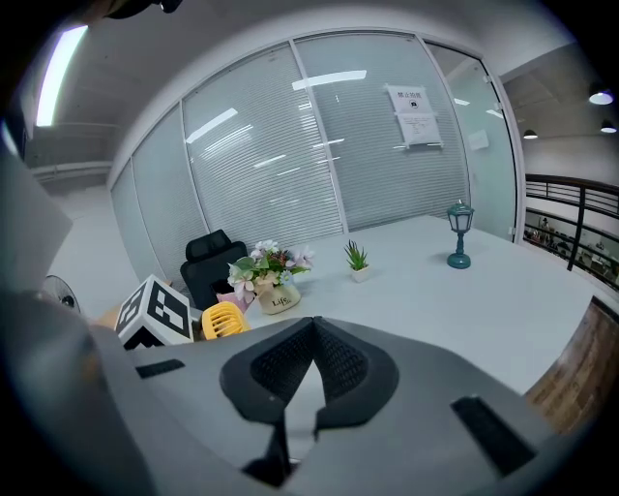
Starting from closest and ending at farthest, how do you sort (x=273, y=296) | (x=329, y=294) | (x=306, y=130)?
(x=273, y=296)
(x=329, y=294)
(x=306, y=130)

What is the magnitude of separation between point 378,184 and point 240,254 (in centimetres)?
108.9

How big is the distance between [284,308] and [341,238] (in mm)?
609

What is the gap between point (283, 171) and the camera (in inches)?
35.73

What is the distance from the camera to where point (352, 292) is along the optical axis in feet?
1.290

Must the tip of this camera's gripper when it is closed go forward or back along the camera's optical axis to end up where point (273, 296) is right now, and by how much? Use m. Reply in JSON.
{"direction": "forward", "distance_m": 0.269}

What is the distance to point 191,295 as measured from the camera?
82.2 cm

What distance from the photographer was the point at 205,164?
92.4 centimetres

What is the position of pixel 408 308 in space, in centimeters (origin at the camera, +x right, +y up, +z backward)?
(21.2, -13.5, -27.4)

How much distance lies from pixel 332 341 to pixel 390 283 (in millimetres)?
364

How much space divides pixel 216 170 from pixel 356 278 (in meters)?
1.226

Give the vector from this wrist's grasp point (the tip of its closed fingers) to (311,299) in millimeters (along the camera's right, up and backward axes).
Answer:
(7, -101, -307)

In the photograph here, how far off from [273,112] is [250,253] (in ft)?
3.472

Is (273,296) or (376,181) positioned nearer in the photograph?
(273,296)

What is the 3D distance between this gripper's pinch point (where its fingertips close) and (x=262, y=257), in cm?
26.9

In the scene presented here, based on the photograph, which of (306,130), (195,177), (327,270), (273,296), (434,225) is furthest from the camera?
(195,177)

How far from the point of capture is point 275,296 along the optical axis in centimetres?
37.7

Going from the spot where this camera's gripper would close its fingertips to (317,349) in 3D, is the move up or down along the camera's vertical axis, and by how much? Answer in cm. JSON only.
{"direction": "down", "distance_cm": 2.1}

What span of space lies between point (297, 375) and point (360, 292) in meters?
0.337

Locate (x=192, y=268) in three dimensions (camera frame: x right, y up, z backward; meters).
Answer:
(-0.840, -0.152, -0.859)

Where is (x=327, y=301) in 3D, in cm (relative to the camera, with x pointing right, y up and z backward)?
(4.2, -14.9, -38.5)

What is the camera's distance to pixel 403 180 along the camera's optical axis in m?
0.847

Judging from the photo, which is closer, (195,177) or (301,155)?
(301,155)

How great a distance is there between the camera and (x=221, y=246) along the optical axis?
0.999 metres

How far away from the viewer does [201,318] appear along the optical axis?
5.53 inches

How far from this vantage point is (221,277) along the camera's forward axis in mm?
909
